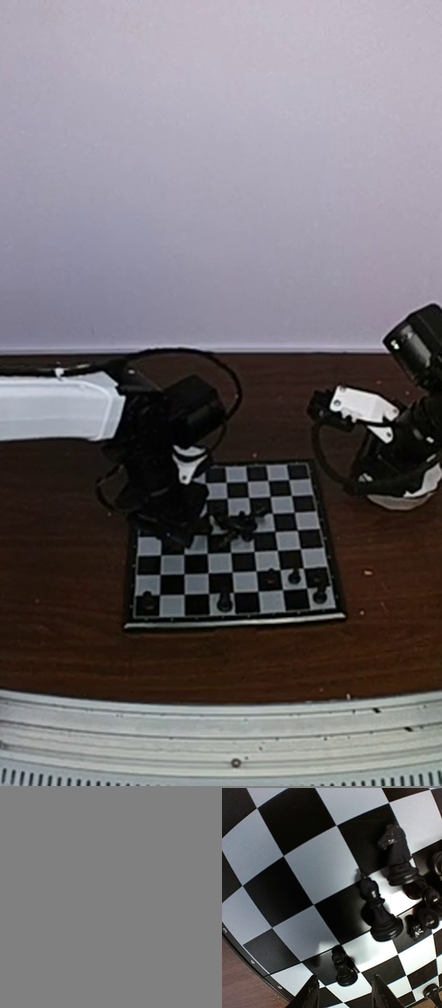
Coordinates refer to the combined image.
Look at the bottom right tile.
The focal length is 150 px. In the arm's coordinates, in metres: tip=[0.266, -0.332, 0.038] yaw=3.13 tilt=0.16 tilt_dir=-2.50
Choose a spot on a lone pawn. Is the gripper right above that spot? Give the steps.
Lone pawn: pixel (344, 968)
Going straight down, the gripper lands at: (345, 977)
Error right in the picture ~ 0.000 m
Error up in the picture ~ 0.008 m
Picture right, in the arm's axes = (cos(yaw), sin(yaw)) = (cos(3.13), sin(3.13)) = (-1.000, 0.012)
Picture up, in the arm's axes = (-sin(yaw), cos(yaw)) = (-0.012, -1.000)
Move = error right * picture right + error up * picture up = 0.000 * (-1.000, 0.012) + 0.008 * (-0.012, -1.000) = (0.000, -0.008) m
Target = tip + move = (0.266, -0.332) + (0.000, -0.008) = (0.266, -0.340) m
Distance to move = sqrt(0.000**2 + (-0.008)**2) = 0.008 m
Lined up (within 0.02 m)? 0.008 < 0.02, so yes
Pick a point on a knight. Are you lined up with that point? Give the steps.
Knight: pixel (397, 856)
Going straight down, the gripper lands at: (345, 977)
Error right in the picture ~ 0.025 m
Error up in the picture ~ 0.079 m
Picture right, in the arm's axes = (cos(yaw), sin(yaw)) = (cos(3.13), sin(3.13)) = (-1.000, 0.012)
Picture up, in the arm's axes = (-sin(yaw), cos(yaw)) = (-0.012, -1.000)
Move = error right * picture right + error up * picture up = 0.025 * (-1.000, 0.012) + 0.079 * (-0.012, -1.000) = (-0.026, -0.079) m
Target = tip + move = (0.266, -0.332) + (-0.026, -0.079) = (0.240, -0.411) m
Distance to move = sqrt((-0.026)**2 + (-0.079)**2) = 0.083 m
Lined up (within 0.02 m)? 0.083 >= 0.02, so no
